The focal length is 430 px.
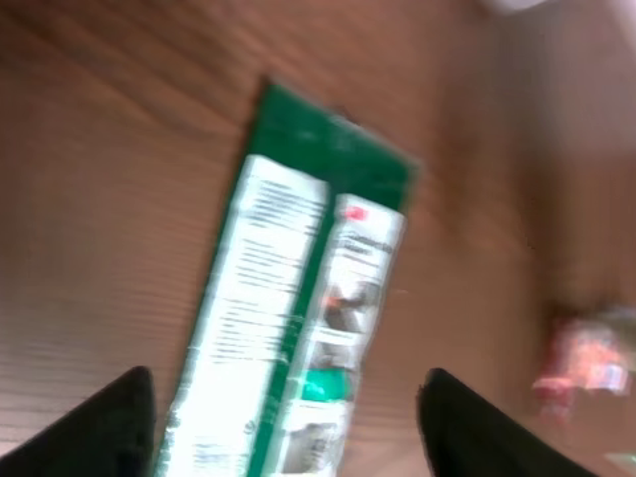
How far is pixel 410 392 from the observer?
0.368 m

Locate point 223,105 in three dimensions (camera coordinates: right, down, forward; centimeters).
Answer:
(-5.0, -7.0, 22.4)

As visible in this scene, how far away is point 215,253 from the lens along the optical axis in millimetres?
231

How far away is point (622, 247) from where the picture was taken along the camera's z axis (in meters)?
0.675

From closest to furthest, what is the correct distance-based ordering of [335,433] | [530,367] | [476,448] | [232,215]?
[476,448] → [232,215] → [335,433] → [530,367]

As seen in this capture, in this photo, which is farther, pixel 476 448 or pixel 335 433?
pixel 335 433

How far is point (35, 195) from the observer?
0.173 meters

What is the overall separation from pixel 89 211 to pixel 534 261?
0.455 metres

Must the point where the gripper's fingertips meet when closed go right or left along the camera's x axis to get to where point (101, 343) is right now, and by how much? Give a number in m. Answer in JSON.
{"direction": "left", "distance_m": 0.096}

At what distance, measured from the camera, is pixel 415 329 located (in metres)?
0.362

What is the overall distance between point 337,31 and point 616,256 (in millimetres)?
601

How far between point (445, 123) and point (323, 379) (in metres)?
0.220

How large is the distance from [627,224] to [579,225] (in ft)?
0.594

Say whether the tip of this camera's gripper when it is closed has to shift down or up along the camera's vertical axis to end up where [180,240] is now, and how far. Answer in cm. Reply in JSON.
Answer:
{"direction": "up", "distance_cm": 3.3}

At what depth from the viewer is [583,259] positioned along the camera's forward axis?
1.904 ft

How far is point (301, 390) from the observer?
0.271 m

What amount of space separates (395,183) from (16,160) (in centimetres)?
23.6

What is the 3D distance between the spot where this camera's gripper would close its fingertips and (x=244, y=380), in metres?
0.163

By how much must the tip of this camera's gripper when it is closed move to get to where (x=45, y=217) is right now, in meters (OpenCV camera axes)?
(-0.109, -0.043, 0.081)

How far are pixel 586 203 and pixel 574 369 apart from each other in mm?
205

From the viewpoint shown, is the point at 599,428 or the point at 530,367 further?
the point at 599,428

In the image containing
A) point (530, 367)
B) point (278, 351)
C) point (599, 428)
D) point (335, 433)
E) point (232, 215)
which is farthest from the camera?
point (599, 428)

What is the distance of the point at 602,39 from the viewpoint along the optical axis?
0.529 meters

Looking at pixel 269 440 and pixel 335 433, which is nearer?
pixel 269 440

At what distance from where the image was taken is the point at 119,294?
201 mm

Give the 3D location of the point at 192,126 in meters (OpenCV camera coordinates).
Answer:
(-0.064, -0.057, 0.215)

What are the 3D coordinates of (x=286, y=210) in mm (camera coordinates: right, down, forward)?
(-19, -17, 252)
